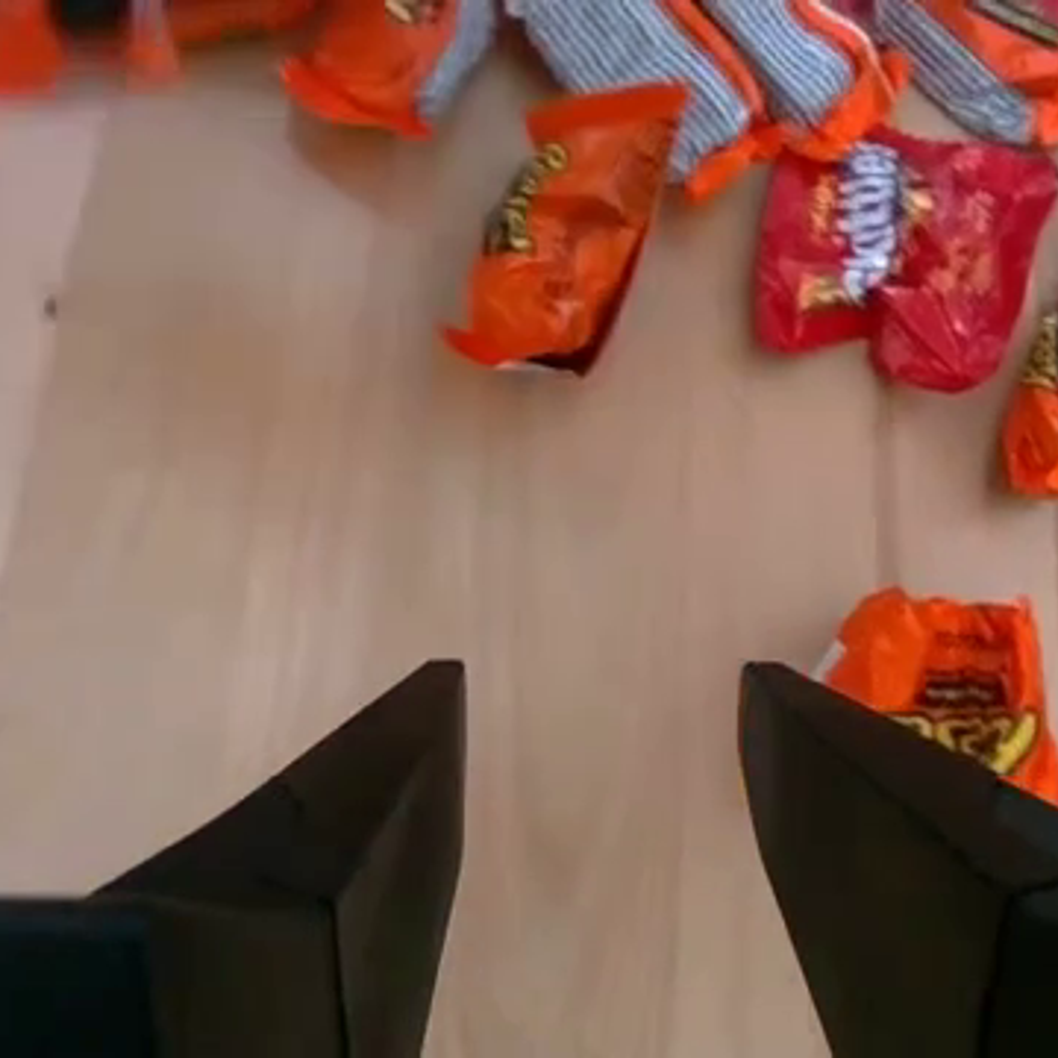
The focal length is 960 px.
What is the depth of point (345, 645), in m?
0.20
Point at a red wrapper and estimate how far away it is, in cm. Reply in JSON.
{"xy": [900, 224], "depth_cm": 22.6}
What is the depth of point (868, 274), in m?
0.22
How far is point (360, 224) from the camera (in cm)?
21.9
